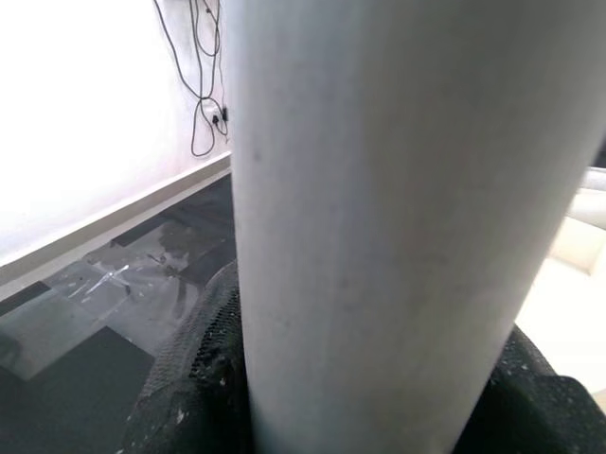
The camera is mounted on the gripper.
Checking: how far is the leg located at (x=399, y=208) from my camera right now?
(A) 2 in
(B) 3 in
(A) 2 in
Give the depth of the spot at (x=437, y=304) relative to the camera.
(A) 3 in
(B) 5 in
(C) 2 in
(C) 2 in
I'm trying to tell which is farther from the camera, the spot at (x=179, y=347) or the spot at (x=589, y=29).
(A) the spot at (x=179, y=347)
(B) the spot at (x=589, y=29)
(A) the spot at (x=179, y=347)
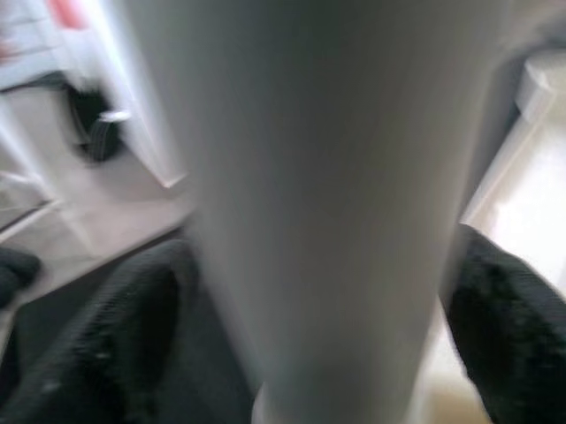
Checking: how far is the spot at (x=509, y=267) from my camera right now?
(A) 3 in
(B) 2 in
(A) 3 in
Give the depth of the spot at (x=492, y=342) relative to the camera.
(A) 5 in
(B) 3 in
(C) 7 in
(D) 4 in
(B) 3 in
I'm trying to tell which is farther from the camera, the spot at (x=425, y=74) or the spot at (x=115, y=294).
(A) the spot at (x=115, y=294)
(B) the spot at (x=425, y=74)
(A) the spot at (x=115, y=294)
